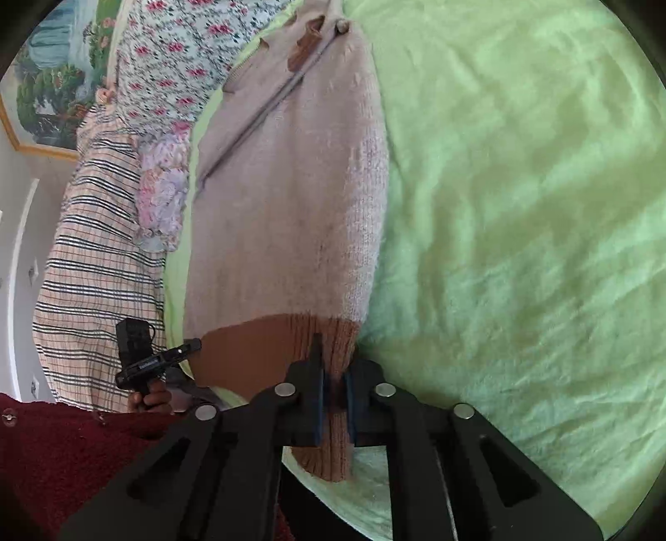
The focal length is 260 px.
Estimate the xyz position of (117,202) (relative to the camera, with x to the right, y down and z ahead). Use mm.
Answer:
(-705, -245, 607)

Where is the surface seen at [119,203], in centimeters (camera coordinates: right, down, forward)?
(-70.1, -24.1, 61.4)

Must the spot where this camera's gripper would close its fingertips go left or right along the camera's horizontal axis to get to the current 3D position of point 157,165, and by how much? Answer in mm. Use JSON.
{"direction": "left", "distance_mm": 549}

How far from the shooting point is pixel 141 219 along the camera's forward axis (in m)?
0.653

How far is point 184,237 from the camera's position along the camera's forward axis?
63.8 centimetres

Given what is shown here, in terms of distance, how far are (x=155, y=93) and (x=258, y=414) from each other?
2.638 feet

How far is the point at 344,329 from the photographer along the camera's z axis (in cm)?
10.5

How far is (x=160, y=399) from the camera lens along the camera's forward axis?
11.25 inches

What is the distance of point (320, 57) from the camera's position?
0.218m

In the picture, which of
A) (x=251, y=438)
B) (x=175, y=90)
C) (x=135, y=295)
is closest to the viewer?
(x=251, y=438)

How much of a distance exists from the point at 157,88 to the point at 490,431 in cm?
83.9

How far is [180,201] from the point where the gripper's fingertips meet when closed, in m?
0.740

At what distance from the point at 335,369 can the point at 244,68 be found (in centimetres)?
56.8

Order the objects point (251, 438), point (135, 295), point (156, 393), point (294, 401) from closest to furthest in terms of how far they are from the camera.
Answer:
point (251, 438) < point (294, 401) < point (156, 393) < point (135, 295)

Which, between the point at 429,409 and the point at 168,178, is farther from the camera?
the point at 168,178

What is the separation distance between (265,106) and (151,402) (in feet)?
1.494

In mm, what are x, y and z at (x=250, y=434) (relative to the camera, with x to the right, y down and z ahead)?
(-23, 44, 60)

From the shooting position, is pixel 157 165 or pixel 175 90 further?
pixel 157 165

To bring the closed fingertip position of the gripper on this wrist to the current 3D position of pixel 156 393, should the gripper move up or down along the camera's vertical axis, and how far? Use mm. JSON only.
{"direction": "down", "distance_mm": 134}

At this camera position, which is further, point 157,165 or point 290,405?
point 157,165

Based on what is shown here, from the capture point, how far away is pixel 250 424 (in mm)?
64

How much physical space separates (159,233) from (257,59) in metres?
0.596

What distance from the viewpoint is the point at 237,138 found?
1.154ft

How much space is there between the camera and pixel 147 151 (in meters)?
0.624

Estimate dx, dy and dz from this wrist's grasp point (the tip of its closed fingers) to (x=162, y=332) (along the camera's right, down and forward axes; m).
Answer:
(-0.512, 0.132, 0.518)

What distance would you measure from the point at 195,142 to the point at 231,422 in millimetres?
807

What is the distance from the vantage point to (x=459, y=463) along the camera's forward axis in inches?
2.05
